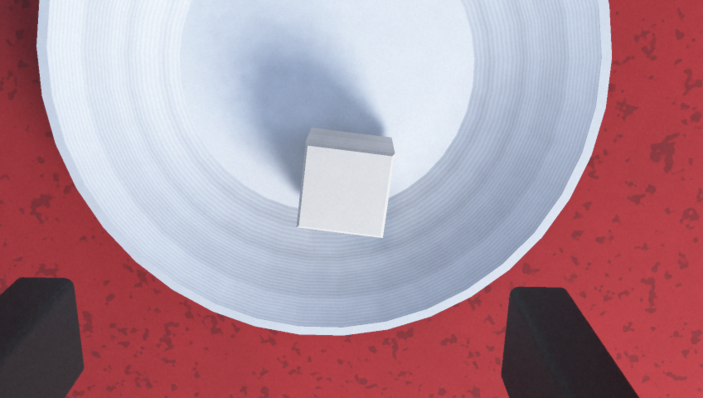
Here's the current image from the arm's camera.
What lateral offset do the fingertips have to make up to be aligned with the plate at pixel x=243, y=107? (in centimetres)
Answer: 2.5 cm left
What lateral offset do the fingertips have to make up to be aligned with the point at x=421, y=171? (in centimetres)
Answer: 3.6 cm right
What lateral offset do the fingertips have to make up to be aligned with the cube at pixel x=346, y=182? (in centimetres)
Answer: 1.0 cm right
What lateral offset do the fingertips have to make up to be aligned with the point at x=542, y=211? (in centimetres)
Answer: 7.3 cm right
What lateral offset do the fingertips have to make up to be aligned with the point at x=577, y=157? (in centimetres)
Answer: 8.3 cm right
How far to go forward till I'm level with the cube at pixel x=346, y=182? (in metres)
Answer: about 0.075 m
